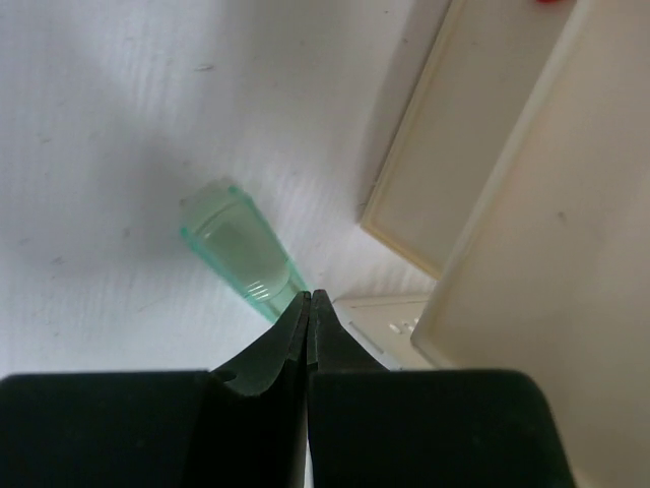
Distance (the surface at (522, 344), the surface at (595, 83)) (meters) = 0.052
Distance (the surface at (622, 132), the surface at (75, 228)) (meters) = 0.136
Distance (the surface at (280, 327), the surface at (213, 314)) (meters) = 0.071
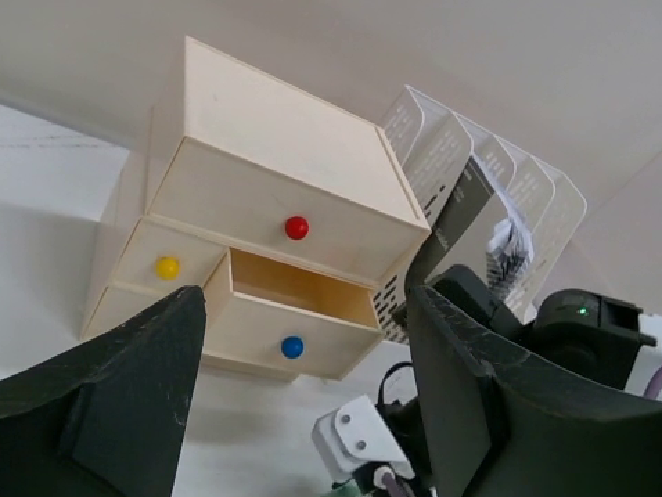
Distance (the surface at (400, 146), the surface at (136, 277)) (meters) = 0.346
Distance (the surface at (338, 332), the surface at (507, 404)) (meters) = 0.392
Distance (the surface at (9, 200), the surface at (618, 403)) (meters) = 0.612
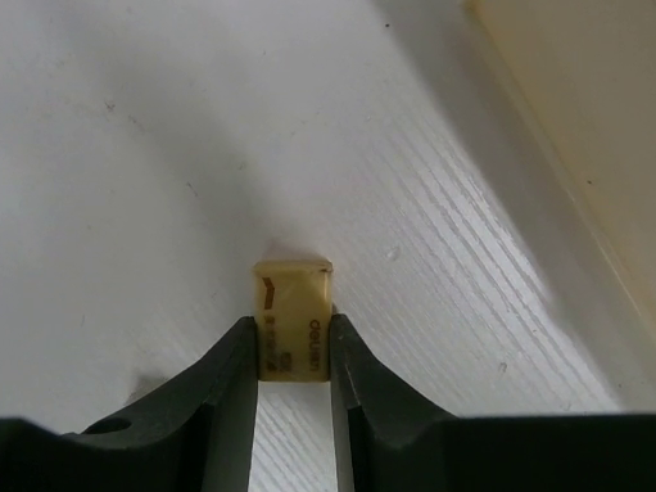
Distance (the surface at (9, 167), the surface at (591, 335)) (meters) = 0.178
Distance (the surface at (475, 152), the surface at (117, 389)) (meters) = 0.128
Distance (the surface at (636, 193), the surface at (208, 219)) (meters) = 0.114
